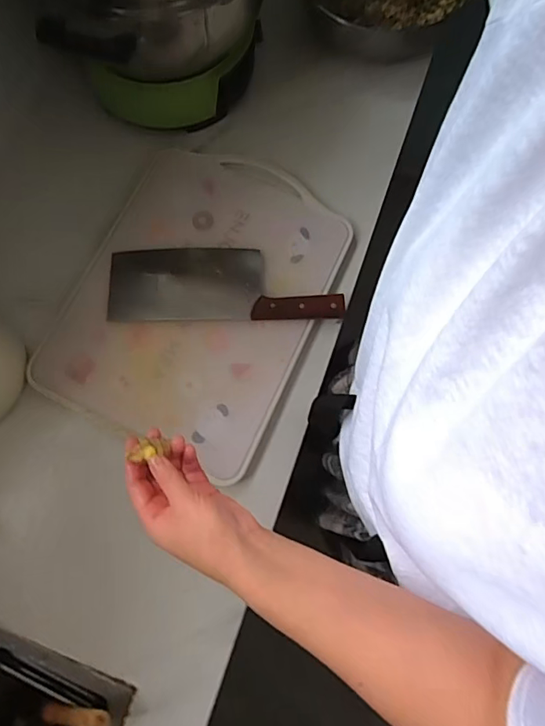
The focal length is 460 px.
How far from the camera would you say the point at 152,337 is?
1.952 feet

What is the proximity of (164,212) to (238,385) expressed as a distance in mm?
274

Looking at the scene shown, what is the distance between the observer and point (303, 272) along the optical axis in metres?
0.647

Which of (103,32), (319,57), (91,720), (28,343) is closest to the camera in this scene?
(103,32)

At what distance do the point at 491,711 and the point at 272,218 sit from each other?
21.85 inches

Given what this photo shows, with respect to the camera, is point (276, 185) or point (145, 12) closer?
point (145, 12)

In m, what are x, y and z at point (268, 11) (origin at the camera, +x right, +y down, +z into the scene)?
(-0.013, -0.581, 0.702)

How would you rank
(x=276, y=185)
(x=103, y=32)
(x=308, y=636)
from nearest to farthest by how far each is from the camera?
(x=308, y=636), (x=103, y=32), (x=276, y=185)

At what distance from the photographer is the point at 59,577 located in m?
0.585

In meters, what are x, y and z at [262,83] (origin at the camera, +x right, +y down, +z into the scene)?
(-0.024, -0.463, 0.712)

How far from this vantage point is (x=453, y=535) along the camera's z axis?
0.254 meters

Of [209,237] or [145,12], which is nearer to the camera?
[145,12]

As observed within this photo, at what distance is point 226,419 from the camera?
0.599 m

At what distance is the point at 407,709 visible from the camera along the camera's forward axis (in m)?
0.351

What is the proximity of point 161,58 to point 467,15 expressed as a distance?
485mm

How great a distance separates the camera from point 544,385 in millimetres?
225

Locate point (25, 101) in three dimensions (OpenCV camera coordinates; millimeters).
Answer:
(-424, -450, 690)

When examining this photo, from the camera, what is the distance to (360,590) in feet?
1.256

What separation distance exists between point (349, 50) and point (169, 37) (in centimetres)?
38.5

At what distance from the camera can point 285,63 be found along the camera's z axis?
73.0cm

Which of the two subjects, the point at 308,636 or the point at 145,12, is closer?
the point at 308,636

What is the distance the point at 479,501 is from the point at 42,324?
56.2cm

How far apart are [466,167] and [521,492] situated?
0.168 metres
